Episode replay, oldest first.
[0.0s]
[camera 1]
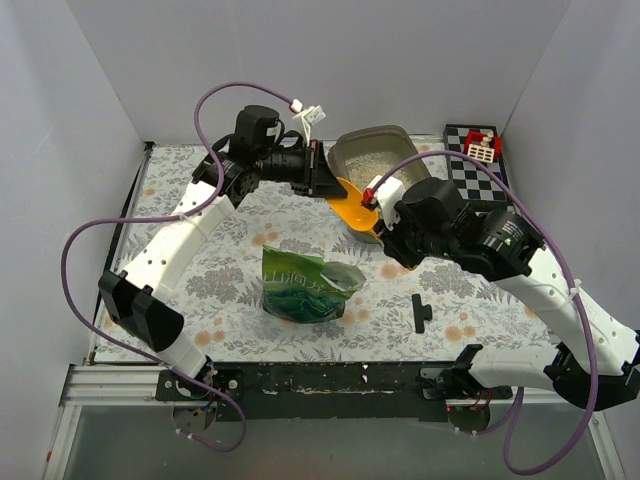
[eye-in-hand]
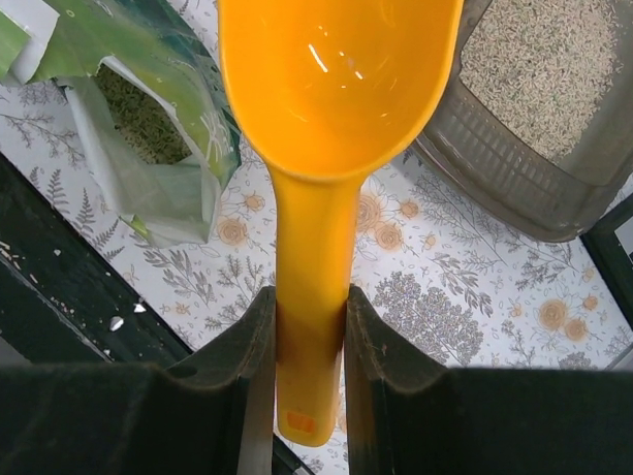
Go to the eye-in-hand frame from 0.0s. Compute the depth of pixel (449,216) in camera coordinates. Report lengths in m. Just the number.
0.469
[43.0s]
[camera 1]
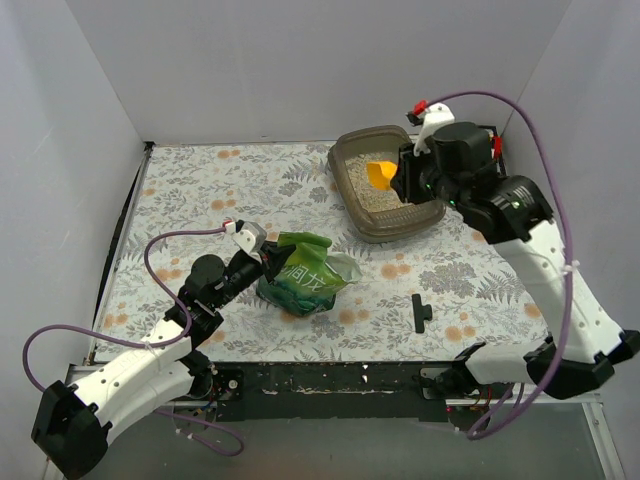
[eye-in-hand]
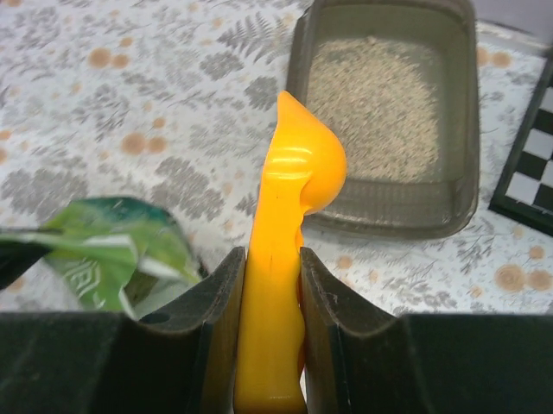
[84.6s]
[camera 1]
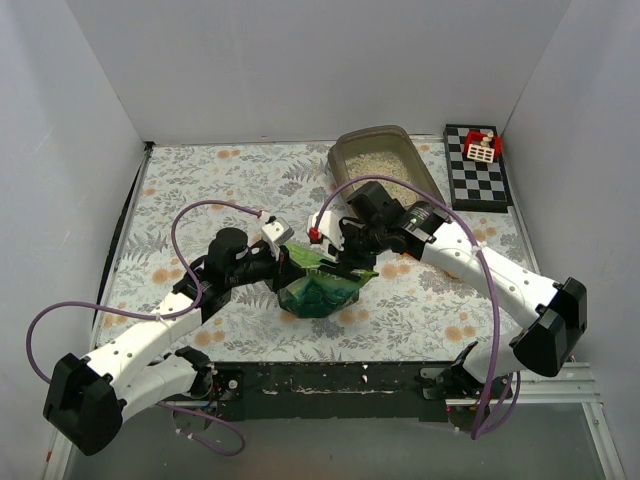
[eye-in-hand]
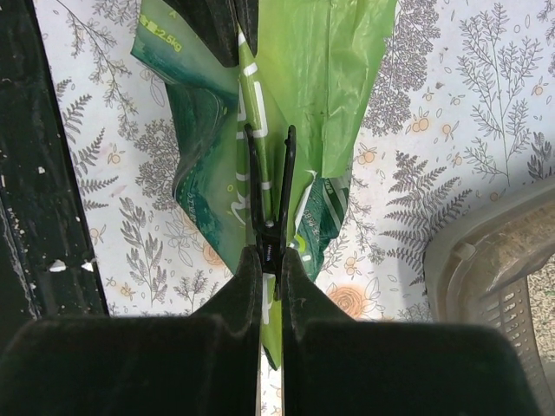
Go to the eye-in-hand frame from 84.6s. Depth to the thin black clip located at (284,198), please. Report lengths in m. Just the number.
0.145
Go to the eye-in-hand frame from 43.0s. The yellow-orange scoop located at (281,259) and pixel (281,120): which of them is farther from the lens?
pixel (281,120)
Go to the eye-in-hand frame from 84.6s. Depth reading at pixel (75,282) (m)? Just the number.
0.327
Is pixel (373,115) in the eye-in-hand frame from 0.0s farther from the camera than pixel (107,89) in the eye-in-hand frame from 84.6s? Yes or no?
no
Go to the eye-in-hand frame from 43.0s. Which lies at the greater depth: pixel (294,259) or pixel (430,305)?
pixel (430,305)
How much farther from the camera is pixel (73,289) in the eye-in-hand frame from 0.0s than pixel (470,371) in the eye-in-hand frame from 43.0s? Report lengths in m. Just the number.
0.378
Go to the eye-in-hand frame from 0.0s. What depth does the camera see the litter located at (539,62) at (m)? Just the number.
0.442
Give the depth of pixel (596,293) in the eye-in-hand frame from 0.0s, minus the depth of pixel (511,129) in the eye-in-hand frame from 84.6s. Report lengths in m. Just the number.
0.181
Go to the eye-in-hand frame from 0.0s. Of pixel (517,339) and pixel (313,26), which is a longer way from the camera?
pixel (517,339)
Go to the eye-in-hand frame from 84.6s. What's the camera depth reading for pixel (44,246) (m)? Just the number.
0.317
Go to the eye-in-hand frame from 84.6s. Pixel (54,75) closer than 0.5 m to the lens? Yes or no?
yes
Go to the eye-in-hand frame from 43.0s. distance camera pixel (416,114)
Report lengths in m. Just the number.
0.527
